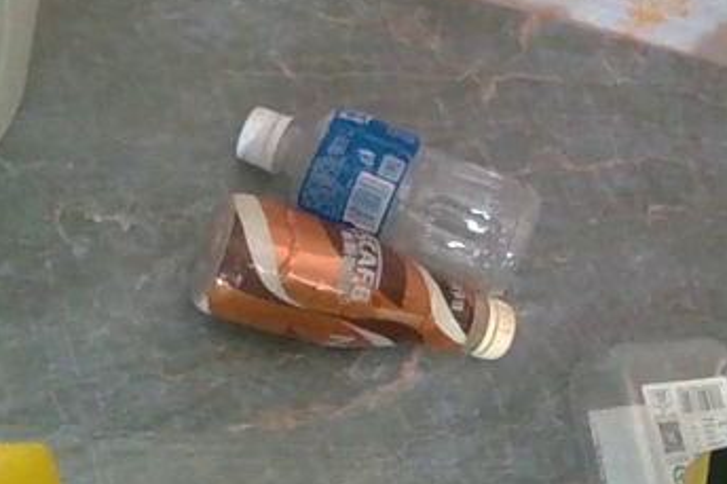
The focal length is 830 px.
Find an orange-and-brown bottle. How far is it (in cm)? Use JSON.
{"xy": [284, 271], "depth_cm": 37.3}
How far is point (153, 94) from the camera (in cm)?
45.6
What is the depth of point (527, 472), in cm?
43.5
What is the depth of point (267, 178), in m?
0.459
